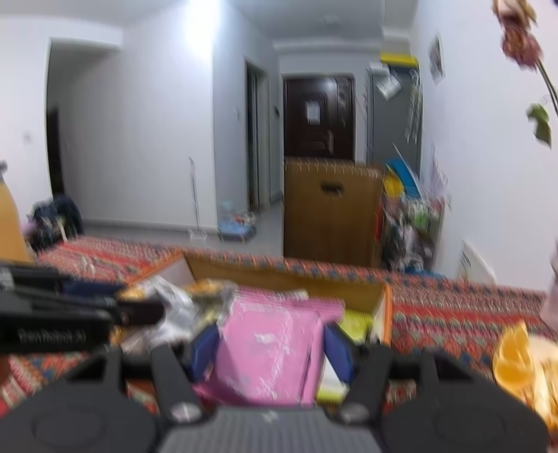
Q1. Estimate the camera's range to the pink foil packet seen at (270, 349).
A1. The pink foil packet seen at (270, 349) sits about 12.1 centimeters away.

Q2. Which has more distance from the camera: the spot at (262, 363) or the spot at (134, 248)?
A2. The spot at (134, 248) is the farther one.

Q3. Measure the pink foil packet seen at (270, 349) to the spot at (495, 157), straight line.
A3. Approximately 120.2 centimeters.

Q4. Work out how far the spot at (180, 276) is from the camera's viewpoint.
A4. Maybe 42.5 centimeters.

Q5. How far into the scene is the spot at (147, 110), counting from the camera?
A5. The spot at (147, 110) sits about 271.3 centimeters away.

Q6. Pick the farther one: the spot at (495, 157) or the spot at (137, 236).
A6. Farther: the spot at (137, 236)

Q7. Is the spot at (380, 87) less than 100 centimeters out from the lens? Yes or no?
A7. No

